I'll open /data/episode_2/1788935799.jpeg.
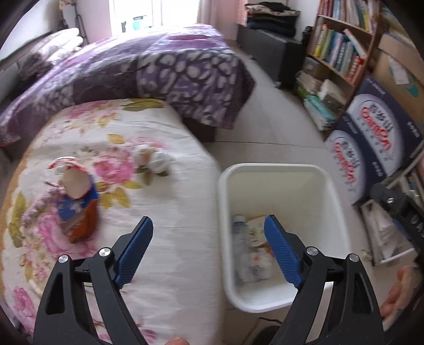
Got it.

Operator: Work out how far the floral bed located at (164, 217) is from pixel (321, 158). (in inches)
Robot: 29.8 inches
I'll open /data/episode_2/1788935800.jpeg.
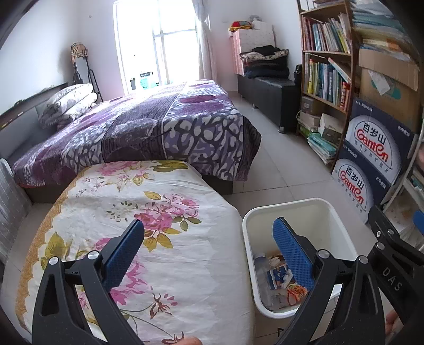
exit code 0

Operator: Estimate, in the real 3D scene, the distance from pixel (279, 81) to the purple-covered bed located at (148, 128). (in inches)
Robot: 45.2 inches
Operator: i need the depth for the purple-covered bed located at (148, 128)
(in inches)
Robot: 20.8 inches
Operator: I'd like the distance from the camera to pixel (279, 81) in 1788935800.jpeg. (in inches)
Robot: 43.1 inches
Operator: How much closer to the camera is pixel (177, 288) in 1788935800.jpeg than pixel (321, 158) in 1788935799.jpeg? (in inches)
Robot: 17.1 inches
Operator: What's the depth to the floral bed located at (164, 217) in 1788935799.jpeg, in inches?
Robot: 8.3 inches
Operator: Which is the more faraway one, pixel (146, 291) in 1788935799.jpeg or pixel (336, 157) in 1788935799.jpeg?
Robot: Pixel (336, 157) in 1788935799.jpeg
